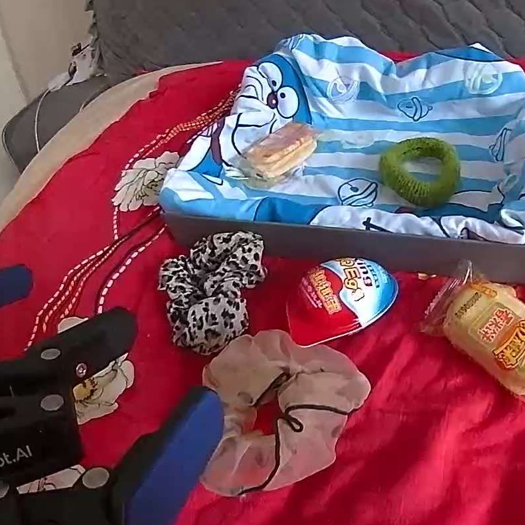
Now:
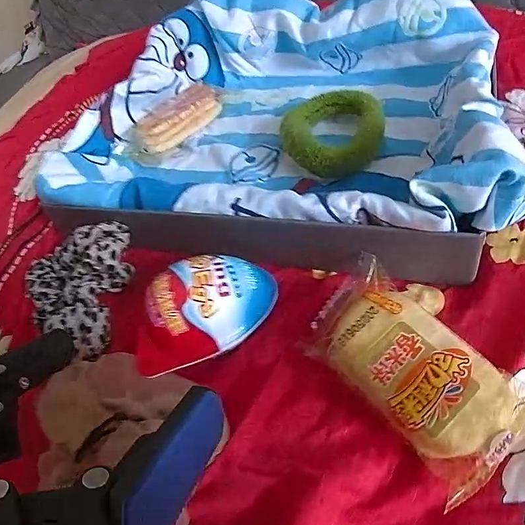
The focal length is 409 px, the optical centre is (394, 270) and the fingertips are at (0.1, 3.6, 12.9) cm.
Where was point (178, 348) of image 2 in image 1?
[331, 324]
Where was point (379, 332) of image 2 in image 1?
[484, 308]
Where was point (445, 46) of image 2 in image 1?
[500, 103]
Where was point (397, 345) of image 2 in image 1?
[496, 316]
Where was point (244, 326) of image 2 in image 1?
[377, 310]
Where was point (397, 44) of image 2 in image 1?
[461, 99]
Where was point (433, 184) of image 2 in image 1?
[515, 212]
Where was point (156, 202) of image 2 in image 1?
[292, 216]
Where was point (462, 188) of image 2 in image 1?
out of view
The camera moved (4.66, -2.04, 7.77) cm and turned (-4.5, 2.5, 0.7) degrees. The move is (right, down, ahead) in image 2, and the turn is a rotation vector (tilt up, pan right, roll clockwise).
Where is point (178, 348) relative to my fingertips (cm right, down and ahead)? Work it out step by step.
In image 1: (331, 324)
Lens distortion: too large to triangulate
Depth by eye ~ 15.7 cm
Right of the camera ~ -9.3 cm
Down from the camera ~ 3.4 cm
Offset = (right, down, depth) - fingertips = (-9.3, 3.4, 15.7) - (0.1, 3.6, 12.9) = (-9.4, -0.2, 2.8) cm
Between the fingers? no
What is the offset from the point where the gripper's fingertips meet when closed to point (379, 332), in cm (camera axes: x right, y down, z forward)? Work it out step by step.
In image 1: (484, 308)
Lens distortion: small
With the camera's turn undone = (484, 308) rotated by (4.5, -2.5, -0.7) degrees = (465, 275)
Disparity in x = 465 - 379 = 86 px
Pixels from centre = 465 - 394 = 71 px
Depth = (focal length * move right - pixels from centre * move ahead) / disparity = (409 * 4.66 - 71 * 7.77) / 86 = (1905.94 - 551.67) / 86 = 1354.27 / 86 = 15.7 cm
Right of the camera = (x - centre x) * depth / focal length = (379 - 394) * 15.7 / 409 = -0.6 cm
Down from the camera = (y - centre y) * depth / focal length = (332 - 270) * 15.7 / 409 = 2.4 cm
Offset = (right, down, depth) - fingertips = (-0.6, 2.4, 15.7) - (0.1, 3.6, 12.9) = (-0.7, -1.2, 2.8) cm
Between the fingers? no
